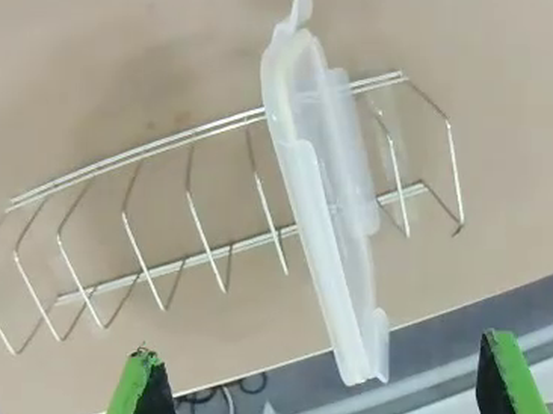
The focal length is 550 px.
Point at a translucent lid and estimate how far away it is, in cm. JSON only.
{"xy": [308, 100], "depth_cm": 23.6}
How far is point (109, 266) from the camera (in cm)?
39.5
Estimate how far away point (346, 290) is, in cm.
24.8
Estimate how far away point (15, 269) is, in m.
0.382
